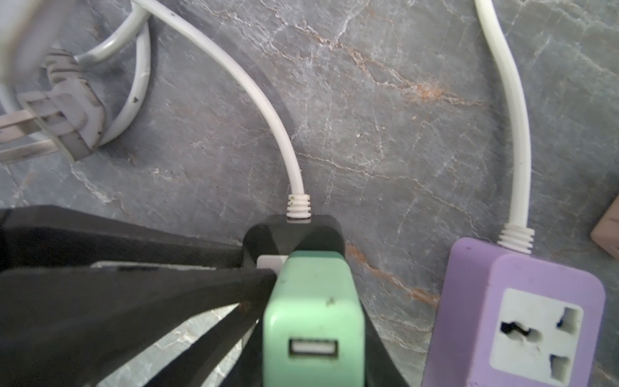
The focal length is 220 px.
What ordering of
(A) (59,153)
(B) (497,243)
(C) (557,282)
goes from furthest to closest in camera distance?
(A) (59,153) → (B) (497,243) → (C) (557,282)

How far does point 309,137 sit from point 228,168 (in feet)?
0.174

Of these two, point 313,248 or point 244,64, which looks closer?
point 313,248

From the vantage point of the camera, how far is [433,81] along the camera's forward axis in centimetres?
12.8

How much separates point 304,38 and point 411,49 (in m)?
0.065

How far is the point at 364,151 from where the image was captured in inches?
5.16

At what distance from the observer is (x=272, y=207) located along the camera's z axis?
0.136 metres

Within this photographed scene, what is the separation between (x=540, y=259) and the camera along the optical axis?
96 millimetres

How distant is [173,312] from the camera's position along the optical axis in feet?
0.206

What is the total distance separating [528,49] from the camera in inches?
4.87

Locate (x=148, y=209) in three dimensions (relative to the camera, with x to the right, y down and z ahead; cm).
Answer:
(-10.3, 0.9, 14.2)

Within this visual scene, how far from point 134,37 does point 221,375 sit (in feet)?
0.682

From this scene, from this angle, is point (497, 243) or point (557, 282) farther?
point (497, 243)

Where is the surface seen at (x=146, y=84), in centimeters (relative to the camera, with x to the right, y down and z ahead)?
(-10.3, -6.5, 13.8)

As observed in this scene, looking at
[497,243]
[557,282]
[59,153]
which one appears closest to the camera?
[557,282]

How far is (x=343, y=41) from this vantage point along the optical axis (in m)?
0.131

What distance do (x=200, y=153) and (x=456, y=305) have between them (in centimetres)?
16.6

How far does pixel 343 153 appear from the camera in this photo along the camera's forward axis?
13.2cm

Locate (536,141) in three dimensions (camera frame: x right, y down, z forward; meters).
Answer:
(0.131, -0.028, 0.124)

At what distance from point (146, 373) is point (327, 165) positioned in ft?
0.546

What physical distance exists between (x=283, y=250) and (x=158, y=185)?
0.098 m

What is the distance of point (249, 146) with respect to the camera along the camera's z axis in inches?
5.37
